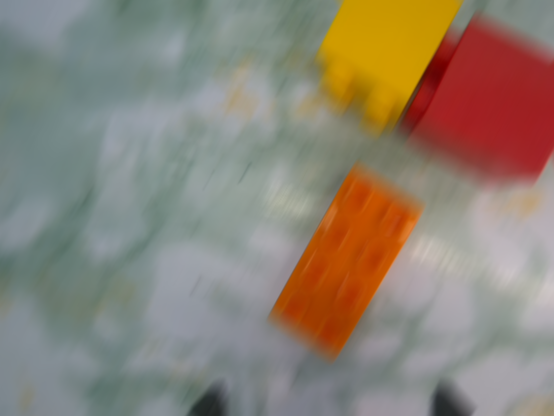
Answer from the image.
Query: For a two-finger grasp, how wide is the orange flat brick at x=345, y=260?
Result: 3cm
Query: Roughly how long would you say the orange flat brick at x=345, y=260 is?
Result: 6cm
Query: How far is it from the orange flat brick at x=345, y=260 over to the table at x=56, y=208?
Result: 14cm
